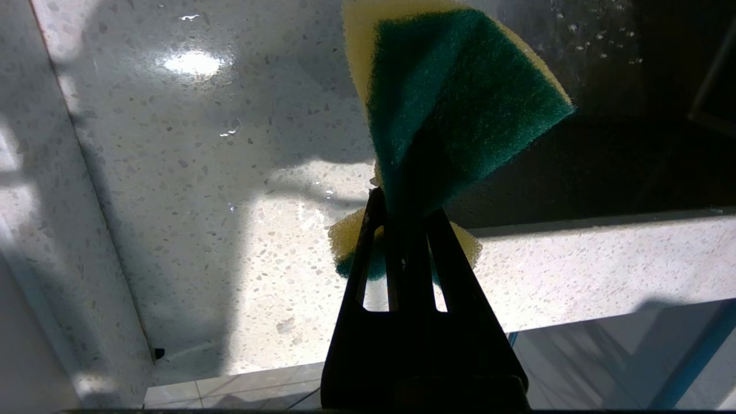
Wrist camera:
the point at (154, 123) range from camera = 169 mm
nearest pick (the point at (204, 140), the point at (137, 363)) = the point at (204, 140)
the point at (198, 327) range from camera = 232 mm
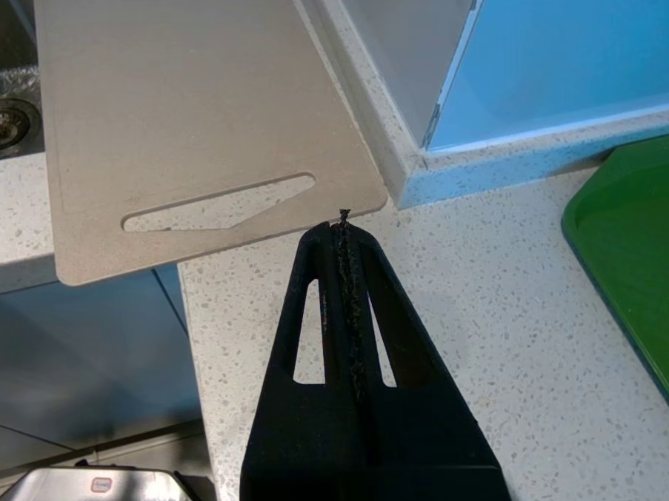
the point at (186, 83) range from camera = 436 mm
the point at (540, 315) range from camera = 364 mm
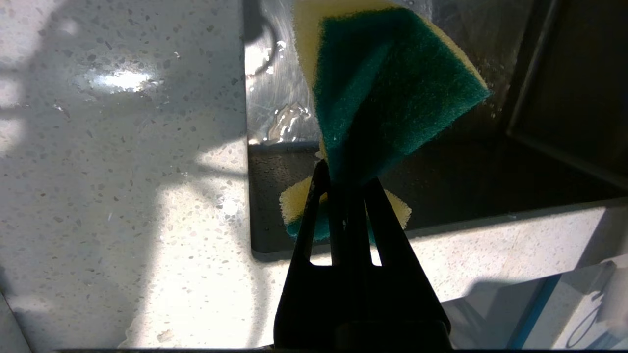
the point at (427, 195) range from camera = 356 mm
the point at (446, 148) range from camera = 483 mm
